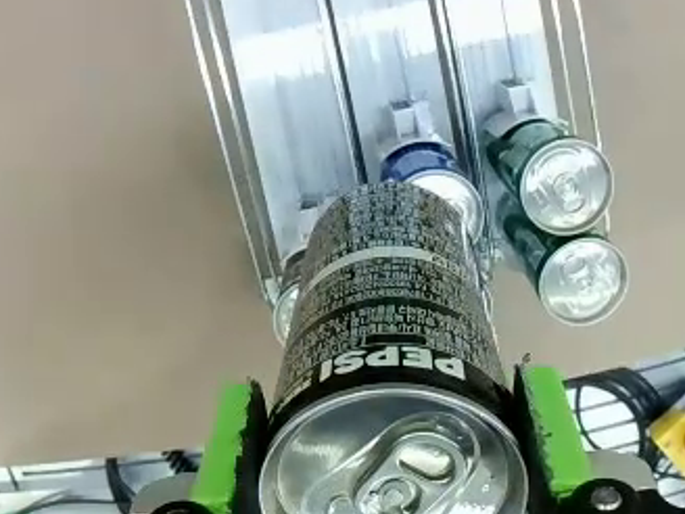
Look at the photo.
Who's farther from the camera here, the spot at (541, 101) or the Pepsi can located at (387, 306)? the spot at (541, 101)
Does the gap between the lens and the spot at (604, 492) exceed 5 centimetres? yes
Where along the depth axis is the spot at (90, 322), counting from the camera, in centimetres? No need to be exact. around 57 centimetres
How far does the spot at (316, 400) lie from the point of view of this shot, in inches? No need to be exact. around 5 inches
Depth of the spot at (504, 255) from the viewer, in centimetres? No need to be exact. around 55 centimetres
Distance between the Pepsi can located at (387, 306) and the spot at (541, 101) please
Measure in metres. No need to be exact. around 0.39 metres
